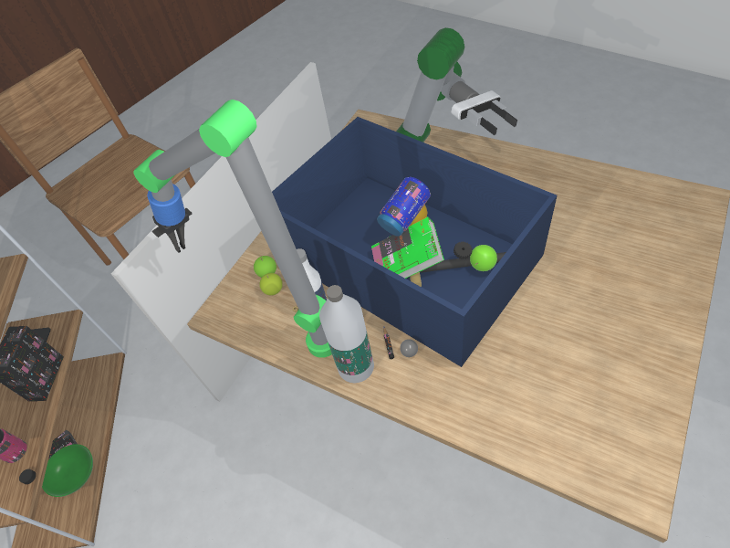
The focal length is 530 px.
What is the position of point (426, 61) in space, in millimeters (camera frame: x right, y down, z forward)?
(154, -530, 1322)

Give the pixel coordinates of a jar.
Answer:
(403, 205)

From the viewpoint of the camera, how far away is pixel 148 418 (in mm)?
1949

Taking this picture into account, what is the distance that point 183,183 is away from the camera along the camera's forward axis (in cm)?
273.2

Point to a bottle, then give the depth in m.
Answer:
[347,335], 1.072 m

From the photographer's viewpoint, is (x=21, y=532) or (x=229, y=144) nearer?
(x=229, y=144)

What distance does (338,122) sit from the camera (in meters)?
2.879

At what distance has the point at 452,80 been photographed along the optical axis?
1.495m

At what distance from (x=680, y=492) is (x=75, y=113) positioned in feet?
8.087

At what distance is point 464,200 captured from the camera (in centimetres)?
143.0

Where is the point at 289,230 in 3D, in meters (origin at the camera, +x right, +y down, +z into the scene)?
(-0.188, -0.108, 1.323)

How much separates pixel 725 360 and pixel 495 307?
3.695ft

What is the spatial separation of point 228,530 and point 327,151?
121.8cm

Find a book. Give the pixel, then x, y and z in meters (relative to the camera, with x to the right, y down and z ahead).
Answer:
(410, 249), at (0.115, -0.062, 1.352)

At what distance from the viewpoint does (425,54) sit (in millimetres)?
1308

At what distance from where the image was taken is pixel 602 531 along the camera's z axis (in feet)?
5.090

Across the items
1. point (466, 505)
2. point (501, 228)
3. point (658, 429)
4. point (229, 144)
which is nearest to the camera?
point (229, 144)

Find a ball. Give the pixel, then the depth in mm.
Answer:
[409, 348], 1234 mm

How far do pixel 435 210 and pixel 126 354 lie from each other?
55.34 inches

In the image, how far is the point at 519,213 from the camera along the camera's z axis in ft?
4.356

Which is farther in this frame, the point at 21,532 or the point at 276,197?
the point at 21,532
